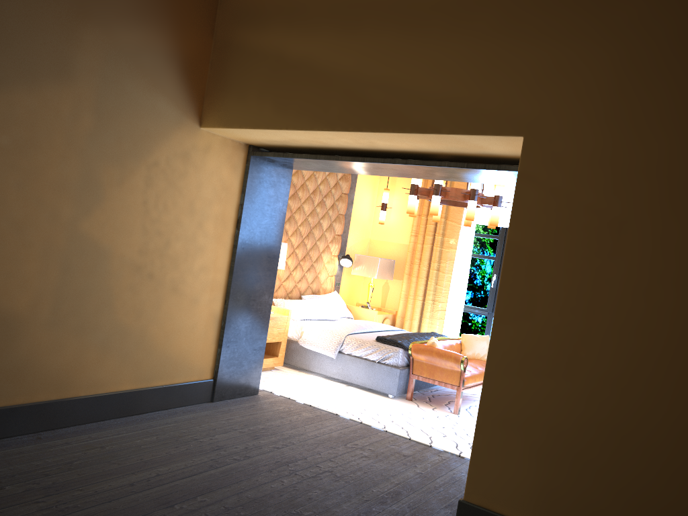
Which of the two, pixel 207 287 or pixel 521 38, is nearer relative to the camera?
pixel 521 38

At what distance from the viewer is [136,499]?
3.09 metres

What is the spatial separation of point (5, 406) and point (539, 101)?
3554 mm

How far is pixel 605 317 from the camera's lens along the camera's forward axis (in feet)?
9.63

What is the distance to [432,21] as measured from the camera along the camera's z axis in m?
3.54

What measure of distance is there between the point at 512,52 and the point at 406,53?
662 millimetres

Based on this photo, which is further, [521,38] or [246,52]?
[246,52]

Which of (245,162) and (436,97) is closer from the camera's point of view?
(436,97)

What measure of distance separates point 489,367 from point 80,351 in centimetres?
265

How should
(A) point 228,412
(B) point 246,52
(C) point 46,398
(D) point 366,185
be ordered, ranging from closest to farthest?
(C) point 46,398 → (B) point 246,52 → (A) point 228,412 → (D) point 366,185

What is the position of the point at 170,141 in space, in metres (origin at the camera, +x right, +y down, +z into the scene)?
(-1.26, -0.94, 4.33)

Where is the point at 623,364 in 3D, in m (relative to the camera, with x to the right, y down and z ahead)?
(1.35, 0.45, 2.88)

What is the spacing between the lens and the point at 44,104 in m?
3.53

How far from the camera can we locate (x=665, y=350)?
2787 millimetres

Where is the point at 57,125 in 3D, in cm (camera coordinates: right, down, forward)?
(-174, -88, 361)

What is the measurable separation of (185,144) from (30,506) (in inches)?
104

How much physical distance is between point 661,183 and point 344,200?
18.7 feet

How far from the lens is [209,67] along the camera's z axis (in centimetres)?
452

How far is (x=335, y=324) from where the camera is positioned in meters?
6.95

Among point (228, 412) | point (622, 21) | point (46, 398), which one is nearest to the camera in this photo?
point (622, 21)

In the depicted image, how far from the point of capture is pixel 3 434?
3.60m

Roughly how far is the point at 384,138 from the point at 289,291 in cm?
408

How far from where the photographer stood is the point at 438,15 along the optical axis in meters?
3.52
